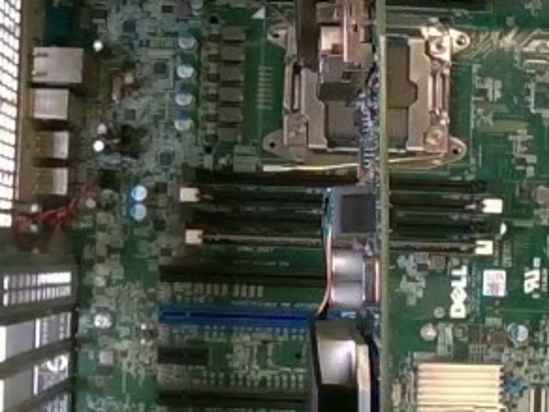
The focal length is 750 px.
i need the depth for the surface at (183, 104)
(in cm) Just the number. 37.2
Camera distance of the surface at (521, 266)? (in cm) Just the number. 37.1
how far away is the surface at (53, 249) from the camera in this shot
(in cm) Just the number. 35.5
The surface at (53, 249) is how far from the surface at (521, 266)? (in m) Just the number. 0.231
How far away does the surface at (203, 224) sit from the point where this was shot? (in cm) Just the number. 36.6
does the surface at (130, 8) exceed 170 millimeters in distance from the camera yes
